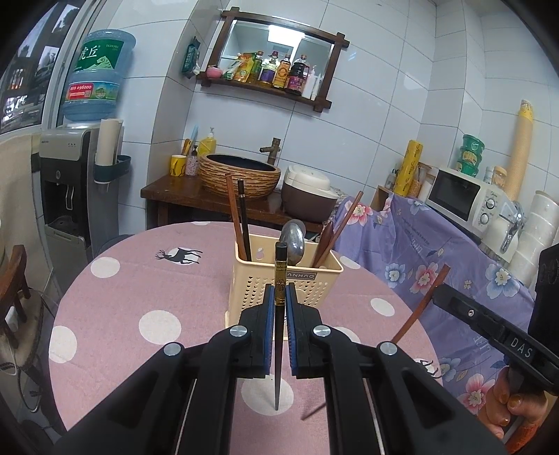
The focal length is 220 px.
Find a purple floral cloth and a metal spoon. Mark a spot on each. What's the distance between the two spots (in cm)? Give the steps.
Purple floral cloth: pixel (404, 242), depth: about 99.8 cm
Metal spoon: pixel (292, 234), depth: about 29.4 cm
Difference across the image: about 64.3 cm
Depth difference = 99.8 - 29.4 = 70.4 cm
Straight-line distance = sqrt(difference across the image^2 + depth difference^2) = sqrt(64.3^2 + 70.4^2) = 95.3 cm
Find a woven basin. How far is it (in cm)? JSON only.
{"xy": [261, 177], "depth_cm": 85.2}
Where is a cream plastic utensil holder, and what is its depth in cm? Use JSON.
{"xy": [251, 277], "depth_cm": 25.2}
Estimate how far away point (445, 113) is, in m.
0.909
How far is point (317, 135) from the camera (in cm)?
117.4
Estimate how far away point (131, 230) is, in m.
0.887
